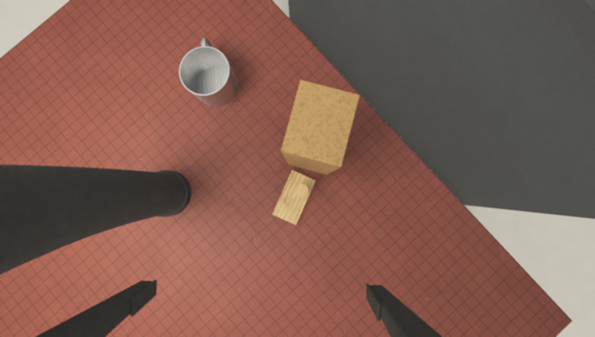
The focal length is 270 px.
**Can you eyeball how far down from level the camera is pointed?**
86 degrees

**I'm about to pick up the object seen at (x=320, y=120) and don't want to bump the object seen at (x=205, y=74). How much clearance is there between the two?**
0.140 meters

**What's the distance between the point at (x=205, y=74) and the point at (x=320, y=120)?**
0.328 meters

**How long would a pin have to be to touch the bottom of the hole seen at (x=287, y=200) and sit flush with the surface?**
0.004 meters

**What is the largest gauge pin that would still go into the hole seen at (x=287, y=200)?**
0.018 meters

